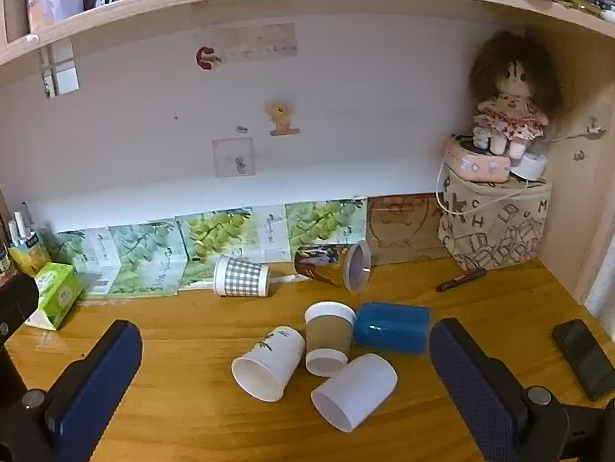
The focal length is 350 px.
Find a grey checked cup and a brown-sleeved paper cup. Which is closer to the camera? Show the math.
Grey checked cup: pixel (240, 275), depth ≈ 57.0 cm
Brown-sleeved paper cup: pixel (327, 338), depth ≈ 43.2 cm
Comparison: 43.2 < 57.0
Closer to the camera: brown-sleeved paper cup
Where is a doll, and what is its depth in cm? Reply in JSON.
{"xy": [510, 115], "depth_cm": 48.8}
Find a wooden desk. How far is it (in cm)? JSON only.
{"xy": [225, 460], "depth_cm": 33.7}
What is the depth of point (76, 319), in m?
0.565
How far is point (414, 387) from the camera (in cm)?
40.2
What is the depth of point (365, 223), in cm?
69.8
